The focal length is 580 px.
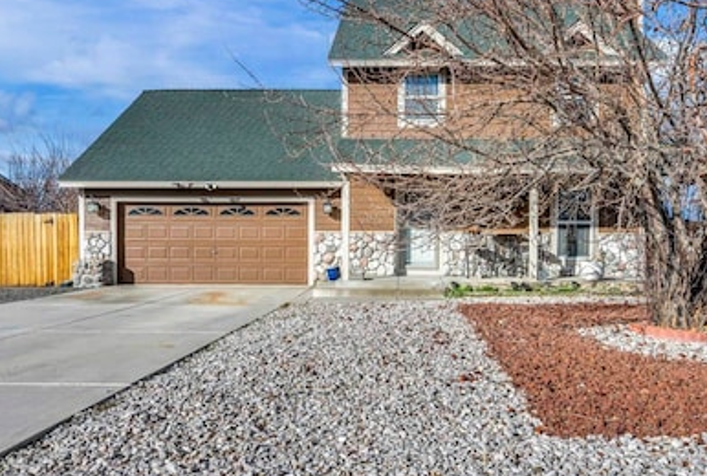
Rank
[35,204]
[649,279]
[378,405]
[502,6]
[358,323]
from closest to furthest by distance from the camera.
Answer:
[378,405], [502,6], [649,279], [358,323], [35,204]

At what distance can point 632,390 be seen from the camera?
4707mm

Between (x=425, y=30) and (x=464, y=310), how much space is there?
180 inches

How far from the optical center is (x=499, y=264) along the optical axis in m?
12.9

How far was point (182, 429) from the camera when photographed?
4245 mm

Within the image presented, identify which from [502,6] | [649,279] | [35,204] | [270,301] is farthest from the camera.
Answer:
[35,204]

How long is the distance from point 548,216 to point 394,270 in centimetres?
369

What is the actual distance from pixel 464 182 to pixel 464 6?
5.77ft

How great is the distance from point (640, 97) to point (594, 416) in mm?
3185

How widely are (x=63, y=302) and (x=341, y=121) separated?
761cm

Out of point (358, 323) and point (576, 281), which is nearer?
point (358, 323)

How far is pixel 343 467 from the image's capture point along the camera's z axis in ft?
11.5

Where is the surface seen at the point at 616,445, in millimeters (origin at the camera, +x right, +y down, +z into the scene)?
(1705, 1346, 3643)

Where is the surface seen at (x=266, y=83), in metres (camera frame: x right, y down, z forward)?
(-0.90, -1.63, 6.26)

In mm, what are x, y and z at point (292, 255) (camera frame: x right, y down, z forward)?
(-1446, 425, 14211)

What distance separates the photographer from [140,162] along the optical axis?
14662 mm

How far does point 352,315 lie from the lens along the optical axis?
30.2ft

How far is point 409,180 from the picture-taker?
686cm

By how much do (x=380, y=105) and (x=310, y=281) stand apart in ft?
27.8

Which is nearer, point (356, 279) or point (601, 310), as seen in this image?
point (601, 310)

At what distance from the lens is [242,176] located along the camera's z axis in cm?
1390

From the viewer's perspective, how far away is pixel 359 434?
4.04 metres

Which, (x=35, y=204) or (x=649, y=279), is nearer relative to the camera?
(x=649, y=279)
